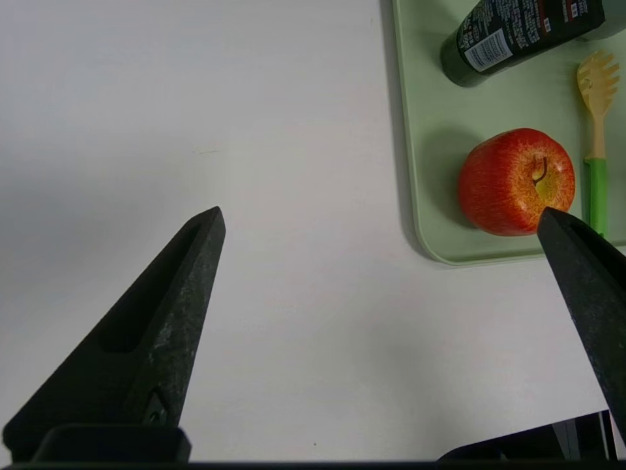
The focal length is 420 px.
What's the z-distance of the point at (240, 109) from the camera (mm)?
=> 308 millimetres.
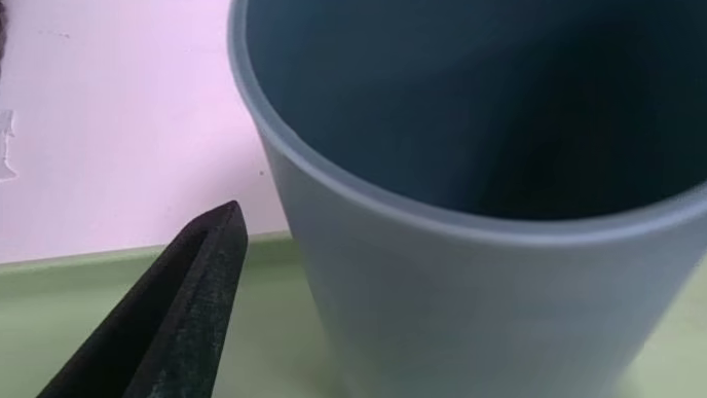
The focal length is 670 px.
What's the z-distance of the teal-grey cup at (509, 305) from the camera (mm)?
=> 79 millimetres.
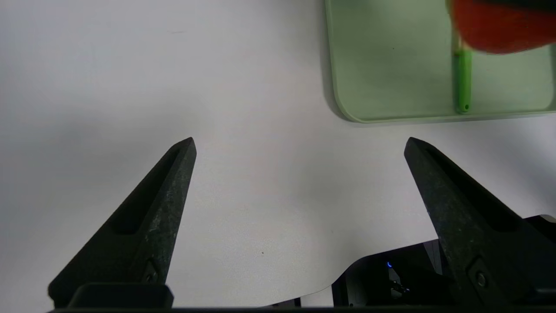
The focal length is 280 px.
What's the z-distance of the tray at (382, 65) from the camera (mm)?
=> 319 millimetres.
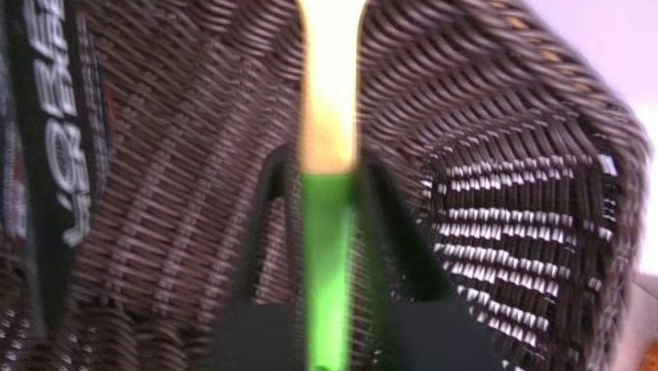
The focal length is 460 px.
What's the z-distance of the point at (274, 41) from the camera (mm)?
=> 201 millimetres.
